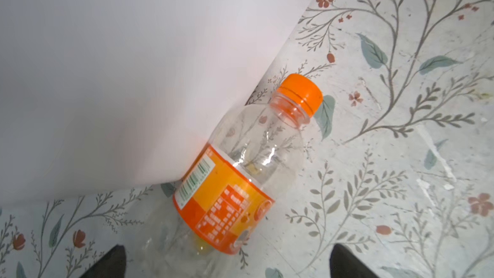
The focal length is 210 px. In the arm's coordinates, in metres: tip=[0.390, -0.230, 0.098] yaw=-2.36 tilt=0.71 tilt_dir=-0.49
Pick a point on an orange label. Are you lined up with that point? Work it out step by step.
Orange label: at (221, 203)
Spot straight below the gripper: (238, 240)
Error right in the picture ≈ -0.008 m
Error up in the picture ≈ 0.020 m
Picture right, in the arm's axes = (cos(yaw), sin(yaw)) = (cos(-2.36), sin(-2.36)) = (-0.710, -0.704)
Picture up, in the arm's axes = (-sin(yaw), cos(yaw)) = (0.704, -0.710)
Move = error right × picture right + error up × picture up = -0.008 × (-0.710, -0.704) + 0.020 × (0.704, -0.710) = (0.020, -0.009) m
Goal = tip + move = (0.390, -0.230) + (0.020, -0.009) = (0.410, -0.239) m
Distance to move = √(0.020² + (-0.009)²) = 0.022 m
Lined up (within 0.02 m)? 0.022 ≥ 0.02, so no
